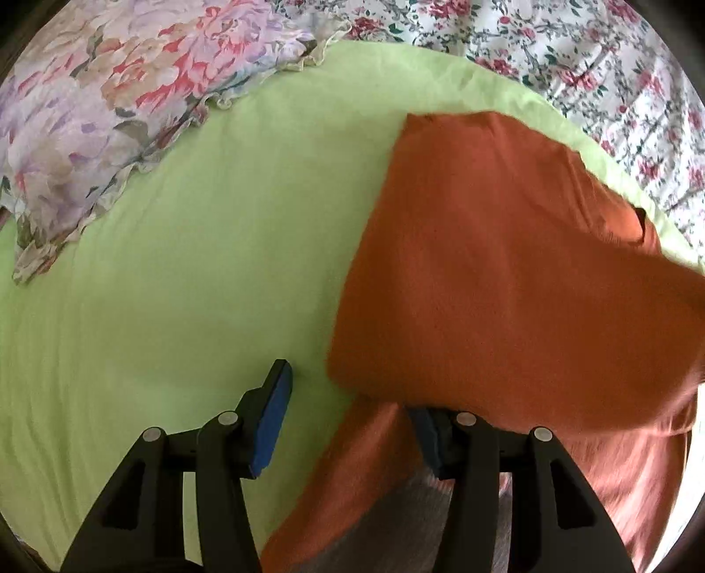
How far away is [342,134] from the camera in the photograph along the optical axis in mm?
179

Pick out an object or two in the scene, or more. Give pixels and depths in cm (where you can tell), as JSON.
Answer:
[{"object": "rose-print cover", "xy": [595, 66]}, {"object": "floral pillow", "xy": [102, 106]}, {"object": "orange sweater", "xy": [507, 265], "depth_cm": 12.3}]

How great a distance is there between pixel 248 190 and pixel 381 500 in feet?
0.603

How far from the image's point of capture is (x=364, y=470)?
0.098 m

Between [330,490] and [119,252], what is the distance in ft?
0.588

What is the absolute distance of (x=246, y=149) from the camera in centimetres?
17.3

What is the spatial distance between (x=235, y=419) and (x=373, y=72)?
0.980 ft

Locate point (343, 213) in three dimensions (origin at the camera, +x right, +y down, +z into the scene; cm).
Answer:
(-0.2, -4.6, 14.7)

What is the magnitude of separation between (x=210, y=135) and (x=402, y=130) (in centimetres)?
16.2

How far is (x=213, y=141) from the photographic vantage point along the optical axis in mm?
181

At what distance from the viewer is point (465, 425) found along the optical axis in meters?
0.072

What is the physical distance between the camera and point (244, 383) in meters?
0.104

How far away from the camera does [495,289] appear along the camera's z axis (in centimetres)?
11.5

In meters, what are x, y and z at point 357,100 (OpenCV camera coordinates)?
(0.009, -0.170, 0.192)

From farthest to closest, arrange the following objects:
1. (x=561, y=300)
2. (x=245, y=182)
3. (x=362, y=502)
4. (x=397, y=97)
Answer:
(x=397, y=97) > (x=245, y=182) > (x=561, y=300) > (x=362, y=502)

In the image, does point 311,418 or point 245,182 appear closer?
point 311,418

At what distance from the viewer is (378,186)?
159 millimetres

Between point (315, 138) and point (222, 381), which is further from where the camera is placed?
point (315, 138)
